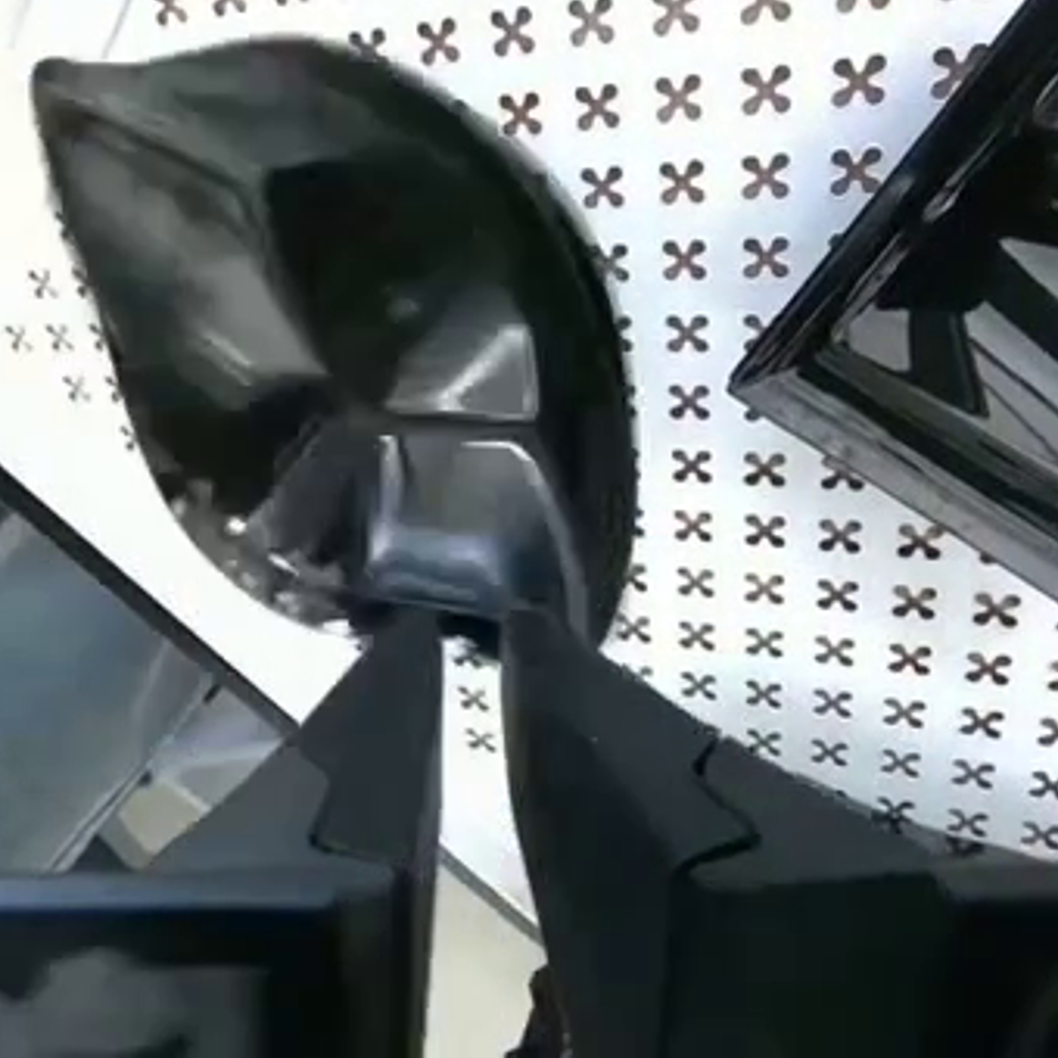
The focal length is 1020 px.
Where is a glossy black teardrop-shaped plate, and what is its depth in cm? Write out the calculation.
Position in the image: (346, 290)
Endpoints: (311, 42), (365, 621)
Size in pixels = √((365 - 311)² + (621 - 42)²) = 582 px
True size ≈ 8.2 cm
Depth = focal length · true size / size in pixels = 1020 · 8.2 / 582 = 14.4 cm
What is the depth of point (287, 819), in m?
0.063
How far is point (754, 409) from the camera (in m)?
0.141
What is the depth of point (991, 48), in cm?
11.1
